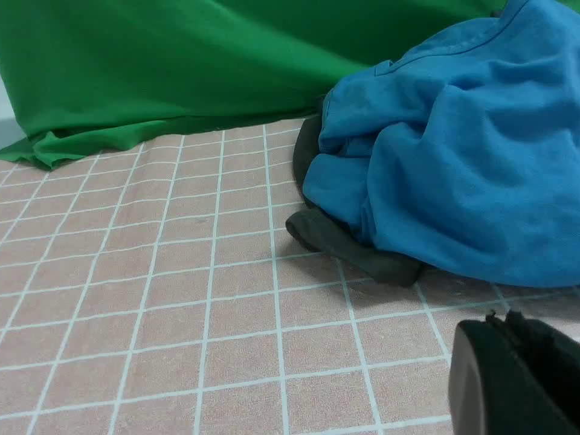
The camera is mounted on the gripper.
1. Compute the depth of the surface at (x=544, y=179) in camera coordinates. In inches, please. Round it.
approx. 14 in
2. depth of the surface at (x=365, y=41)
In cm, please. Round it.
approx. 62 cm
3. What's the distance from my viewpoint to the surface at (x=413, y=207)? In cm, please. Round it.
approx. 37 cm
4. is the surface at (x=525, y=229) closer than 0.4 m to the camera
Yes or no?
yes
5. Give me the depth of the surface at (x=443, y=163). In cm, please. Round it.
approx. 35 cm
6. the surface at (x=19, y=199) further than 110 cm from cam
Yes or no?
no
